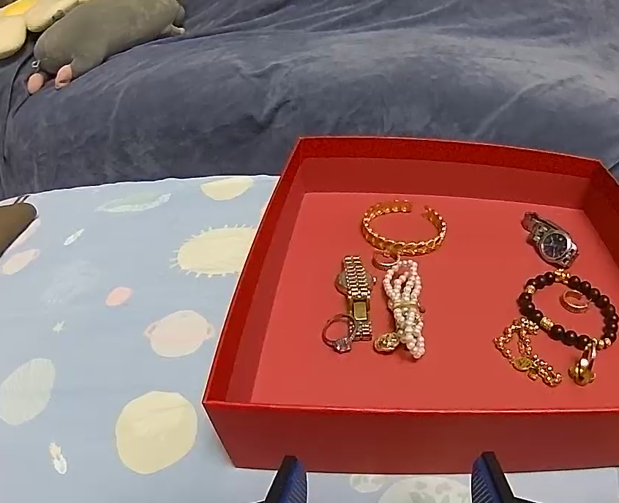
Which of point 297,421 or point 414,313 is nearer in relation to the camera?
point 297,421

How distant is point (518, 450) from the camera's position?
0.496ft

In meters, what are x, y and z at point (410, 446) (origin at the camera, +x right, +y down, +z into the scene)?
(0.037, 0.072, 0.154)

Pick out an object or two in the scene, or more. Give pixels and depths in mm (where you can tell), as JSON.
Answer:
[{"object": "gold bangle", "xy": [404, 230]}, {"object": "blue cover", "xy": [426, 47], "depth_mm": 800}, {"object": "pearl bracelet", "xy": [405, 311]}, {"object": "shallow red box", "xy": [477, 436], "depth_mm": 146}, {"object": "dark bead bracelet", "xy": [568, 311]}, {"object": "gold chain", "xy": [528, 355]}]

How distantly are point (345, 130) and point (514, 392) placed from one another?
25.12 inches

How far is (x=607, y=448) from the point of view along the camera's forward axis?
14.5 cm

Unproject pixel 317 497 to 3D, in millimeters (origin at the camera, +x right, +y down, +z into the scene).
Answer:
(1, 99, 165)

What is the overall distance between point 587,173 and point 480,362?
20.7cm

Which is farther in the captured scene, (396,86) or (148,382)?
(396,86)

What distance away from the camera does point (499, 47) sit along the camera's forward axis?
0.836m

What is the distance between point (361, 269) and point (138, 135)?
733 mm

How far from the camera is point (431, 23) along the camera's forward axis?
3.132 ft

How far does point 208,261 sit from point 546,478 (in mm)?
241

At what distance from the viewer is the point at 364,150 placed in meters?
0.339

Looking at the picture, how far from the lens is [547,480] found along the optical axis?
6.18 inches

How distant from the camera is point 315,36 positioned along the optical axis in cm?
94.4

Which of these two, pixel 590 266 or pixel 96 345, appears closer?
pixel 96 345

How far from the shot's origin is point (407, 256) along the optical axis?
292 mm
